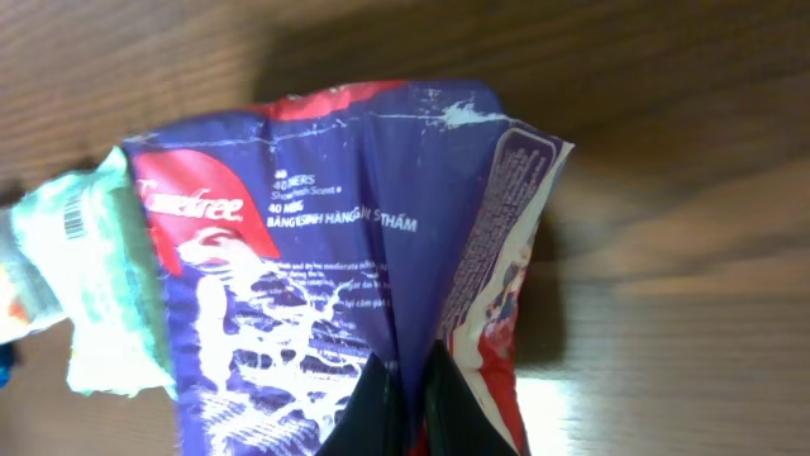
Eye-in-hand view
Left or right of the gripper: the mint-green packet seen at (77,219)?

left

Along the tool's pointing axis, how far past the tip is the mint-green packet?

roughly 10.1cm

